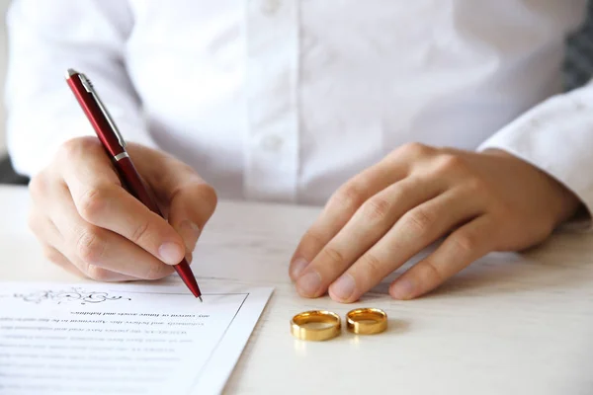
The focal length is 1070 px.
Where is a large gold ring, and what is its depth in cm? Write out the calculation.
Location: (314, 331)
Opposite edges: (291, 326), (341, 324)
Apparent span = √((341 − 291)² + (326 − 324)²) = 50 px
Real span ≈ 2.2 cm
Depth = focal length × real span ÷ apparent span = 1070 × 2.2 ÷ 50 = 47.1 cm
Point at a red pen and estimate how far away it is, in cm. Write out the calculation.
Location: (120, 156)
Opposite edges: (70, 69), (201, 300)
Apparent span = √((201 − 70)² + (300 − 69)²) = 266 px
Real span ≈ 13.1 cm
Depth = focal length × real span ÷ apparent span = 1070 × 13.1 ÷ 266 = 52.7 cm
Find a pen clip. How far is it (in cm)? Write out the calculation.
Location: (102, 108)
Opposite edges: (80, 73), (125, 147)
Apparent span = √((125 − 80)² + (147 − 73)²) = 87 px
Real span ≈ 4.3 cm
Depth = focal length × real span ÷ apparent span = 1070 × 4.3 ÷ 87 = 52.9 cm
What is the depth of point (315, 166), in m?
0.676
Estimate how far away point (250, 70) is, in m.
0.659
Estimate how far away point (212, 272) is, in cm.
55.1
